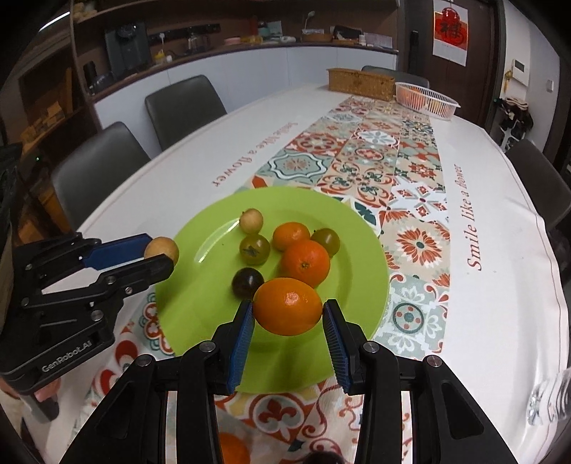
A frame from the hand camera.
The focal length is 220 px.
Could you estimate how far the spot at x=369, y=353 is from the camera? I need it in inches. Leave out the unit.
2.7
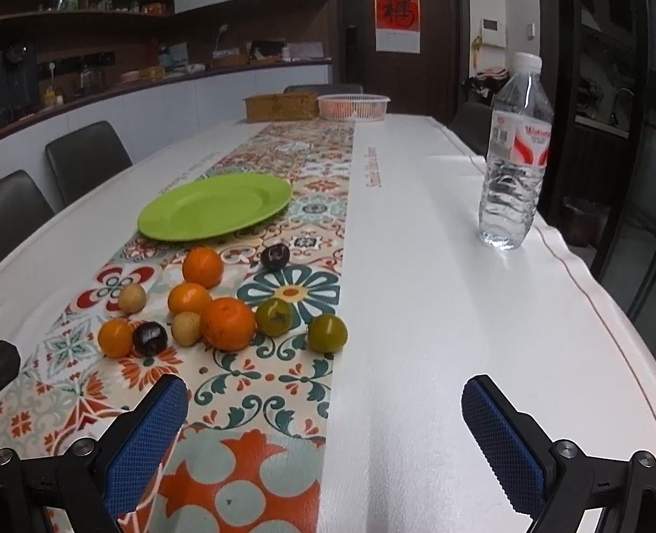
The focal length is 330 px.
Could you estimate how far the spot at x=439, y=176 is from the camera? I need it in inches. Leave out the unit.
22.1
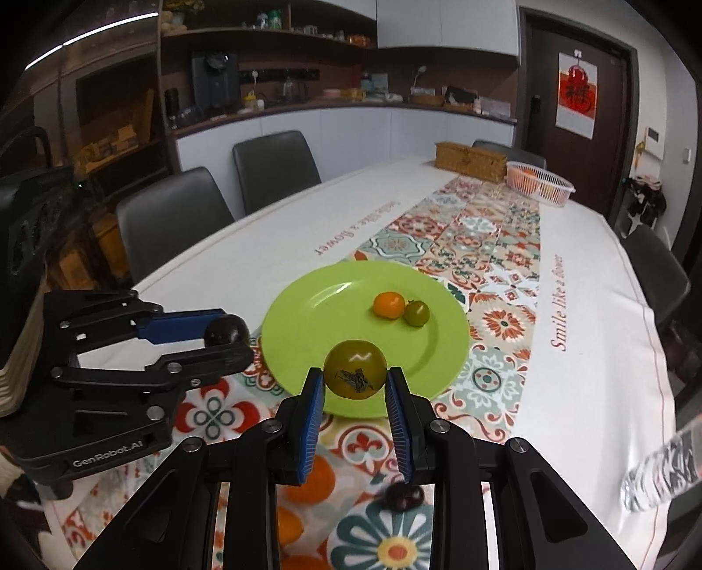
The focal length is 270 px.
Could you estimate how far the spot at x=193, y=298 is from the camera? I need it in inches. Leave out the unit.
13.8
